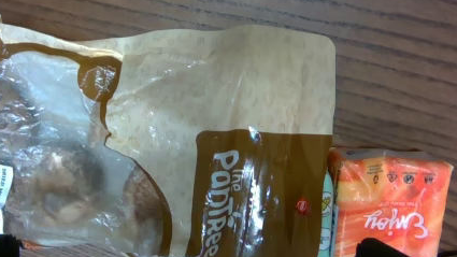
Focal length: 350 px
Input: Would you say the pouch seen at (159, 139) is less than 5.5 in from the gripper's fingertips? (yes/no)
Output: yes
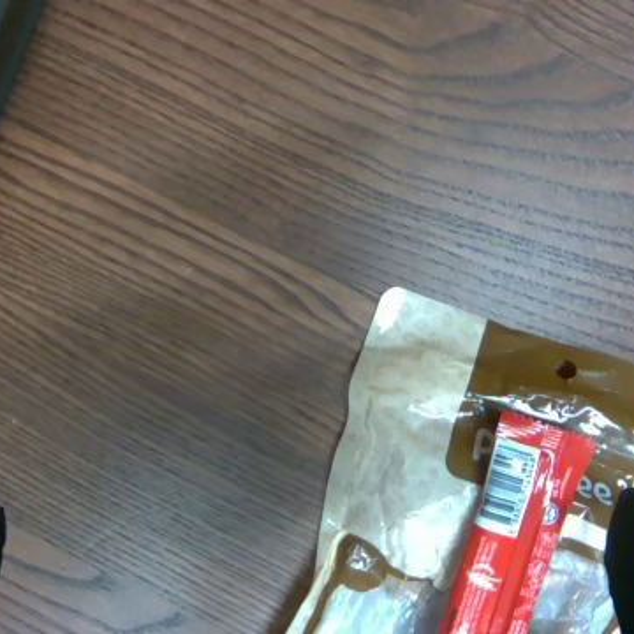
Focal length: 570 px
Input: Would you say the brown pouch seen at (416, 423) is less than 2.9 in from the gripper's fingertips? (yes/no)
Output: no
